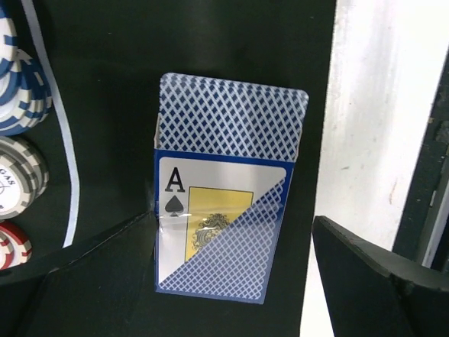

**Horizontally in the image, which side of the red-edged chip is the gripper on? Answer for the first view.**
right

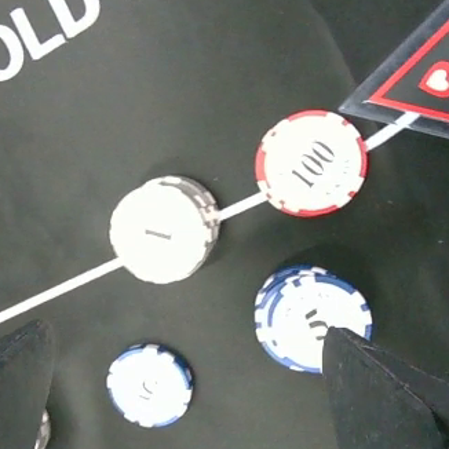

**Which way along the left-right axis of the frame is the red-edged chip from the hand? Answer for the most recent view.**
right

